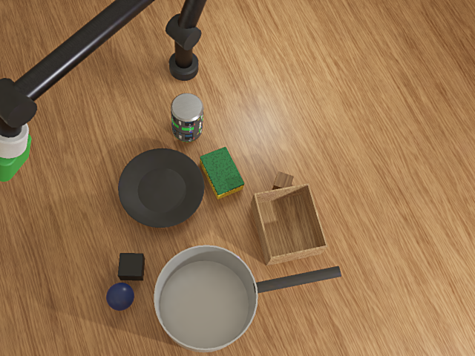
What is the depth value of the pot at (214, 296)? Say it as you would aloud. One hundred nine centimetres
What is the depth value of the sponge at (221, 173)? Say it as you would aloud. One hundred seventeen centimetres
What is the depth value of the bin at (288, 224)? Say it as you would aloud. One hundred seventeen centimetres
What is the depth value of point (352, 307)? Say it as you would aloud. One hundred eleven centimetres
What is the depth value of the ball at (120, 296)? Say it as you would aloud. One hundred two centimetres
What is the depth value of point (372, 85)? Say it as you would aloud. One hundred thirty-four centimetres
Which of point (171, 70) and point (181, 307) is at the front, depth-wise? Point (181, 307)
